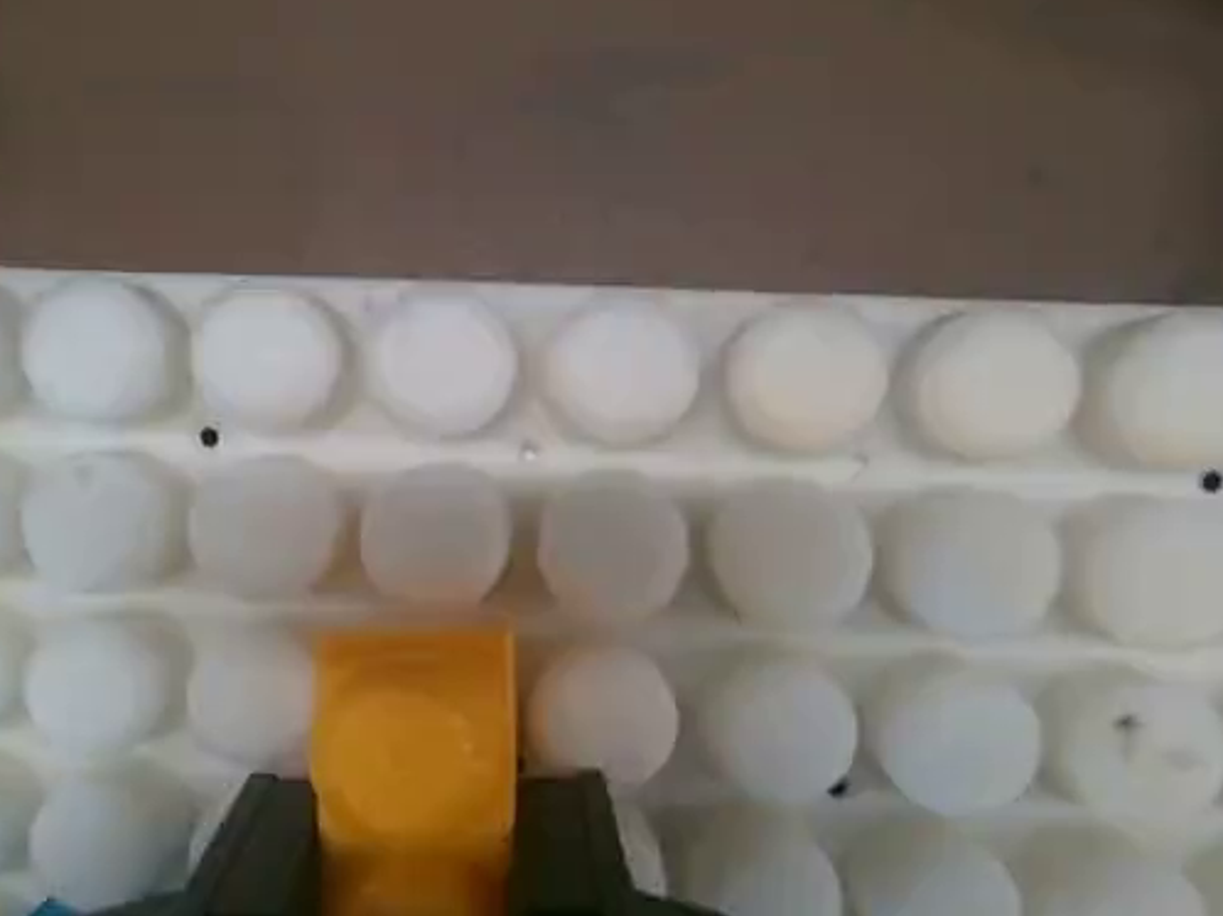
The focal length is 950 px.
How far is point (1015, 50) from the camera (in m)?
0.19
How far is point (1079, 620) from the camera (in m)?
0.17
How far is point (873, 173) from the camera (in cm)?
19.2
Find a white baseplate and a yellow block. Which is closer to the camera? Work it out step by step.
White baseplate: at (873, 556), depth ≈ 16.6 cm
Yellow block: at (406, 853), depth ≈ 12.3 cm
Comparison: 12.3 < 16.6
Answer: yellow block
